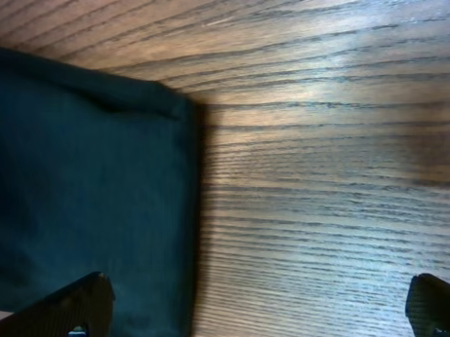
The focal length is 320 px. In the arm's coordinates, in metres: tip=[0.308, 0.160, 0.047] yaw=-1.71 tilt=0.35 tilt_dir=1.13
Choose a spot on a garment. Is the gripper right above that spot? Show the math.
Garment: at (74, 173)
Where the gripper would land: (301, 212)
Offset right in the image ≈ -0.127 m
Offset up in the image ≈ 0.006 m
Image right, in the arm's axes = (cos(yaw), sin(yaw)) = (cos(-1.71), sin(-1.71)) = (-0.139, -0.990)
Image up, in the arm's axes = (-sin(yaw), cos(yaw)) = (0.990, -0.139)
Move = offset right × image right + offset up × image up = -0.127 × (-0.139, -0.990) + 0.006 × (0.990, -0.139) = (0.024, 0.125) m
New position = tip + move = (0.308, 0.160) + (0.024, 0.125) = (0.332, 0.285) m
Distance to move = √(0.024² + 0.125²) = 0.127 m
Lined up (within 0.02 m)? 0.127 ≥ 0.02, so no
